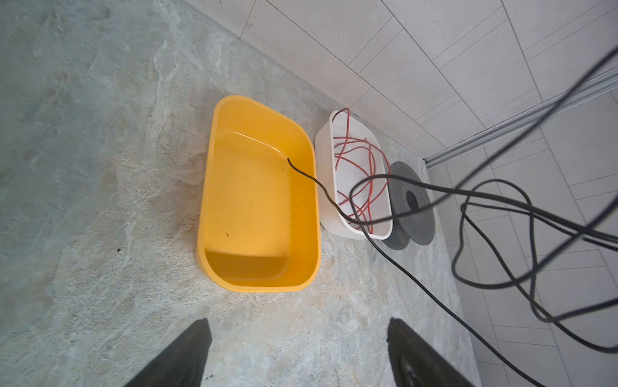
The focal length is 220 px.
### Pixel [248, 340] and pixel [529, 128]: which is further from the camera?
pixel [529, 128]

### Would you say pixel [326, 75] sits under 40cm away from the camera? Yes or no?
no

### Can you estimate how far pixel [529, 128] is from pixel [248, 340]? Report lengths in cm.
91.3

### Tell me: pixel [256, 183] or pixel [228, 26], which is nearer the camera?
pixel [256, 183]

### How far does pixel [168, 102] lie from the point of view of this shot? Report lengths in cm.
30.4

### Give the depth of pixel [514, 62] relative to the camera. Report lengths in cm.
52.2

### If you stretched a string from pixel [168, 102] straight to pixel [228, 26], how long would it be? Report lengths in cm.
24.1

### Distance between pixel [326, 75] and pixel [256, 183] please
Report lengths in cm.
36.0

